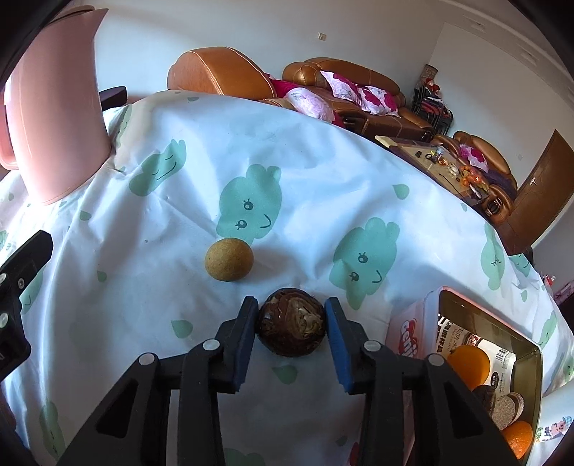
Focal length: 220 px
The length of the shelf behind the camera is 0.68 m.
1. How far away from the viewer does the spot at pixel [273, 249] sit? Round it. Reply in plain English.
Somewhere near 0.15 m.
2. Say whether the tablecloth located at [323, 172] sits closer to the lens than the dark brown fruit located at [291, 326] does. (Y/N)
N
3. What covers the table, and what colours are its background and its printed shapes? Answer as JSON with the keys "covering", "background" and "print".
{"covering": "cloth", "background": "white", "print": "green"}
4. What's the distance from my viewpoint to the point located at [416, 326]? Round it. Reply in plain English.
Its depth is about 0.10 m.
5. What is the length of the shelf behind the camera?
The shelf behind the camera is 0.68 m long.
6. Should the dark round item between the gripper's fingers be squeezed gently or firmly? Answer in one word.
Gently
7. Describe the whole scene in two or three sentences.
A black gripper is closed around a dark, round, fruit-like item above a table covered with a white cloth printed with green smiling shapes. A smaller brownish round item lies nearby, a pink pitcher-like container stands at the left, and a box of mixed items sits at the lower right. Brown leather seats with pink cushions are in the background.
